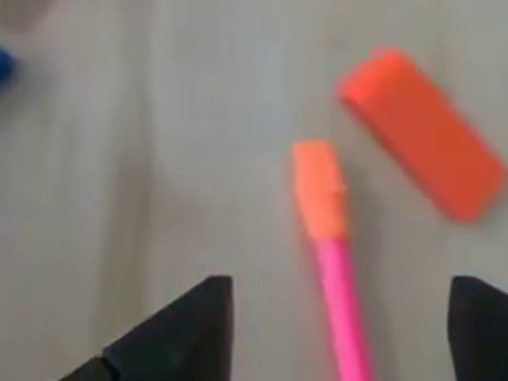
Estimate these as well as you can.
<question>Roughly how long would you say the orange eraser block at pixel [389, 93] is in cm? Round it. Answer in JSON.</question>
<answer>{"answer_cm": 5}</answer>
